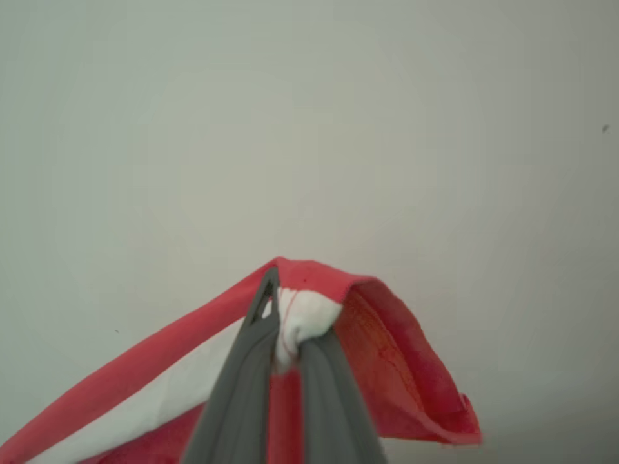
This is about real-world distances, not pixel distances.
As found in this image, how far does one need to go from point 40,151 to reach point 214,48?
23.3 centimetres

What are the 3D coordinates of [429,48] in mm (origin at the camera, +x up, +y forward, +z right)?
(169, 294, 109)

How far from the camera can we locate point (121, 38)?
0.311m

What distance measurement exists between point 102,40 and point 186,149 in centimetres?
14.0

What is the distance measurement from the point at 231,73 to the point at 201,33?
0.158ft

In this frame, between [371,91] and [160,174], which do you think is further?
[160,174]

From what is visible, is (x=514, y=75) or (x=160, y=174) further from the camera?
(x=160, y=174)

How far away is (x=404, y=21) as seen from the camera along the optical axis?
293mm

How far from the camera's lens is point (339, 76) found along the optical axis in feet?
1.010

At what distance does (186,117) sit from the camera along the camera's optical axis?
32.9cm

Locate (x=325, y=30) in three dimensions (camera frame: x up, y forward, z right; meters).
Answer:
(0.192, 0.300, 0.015)

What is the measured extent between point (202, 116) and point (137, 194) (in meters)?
0.119

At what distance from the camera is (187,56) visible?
312mm

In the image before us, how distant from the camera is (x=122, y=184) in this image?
0.350 m

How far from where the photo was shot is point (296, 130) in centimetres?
32.5

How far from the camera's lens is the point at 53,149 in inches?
13.34
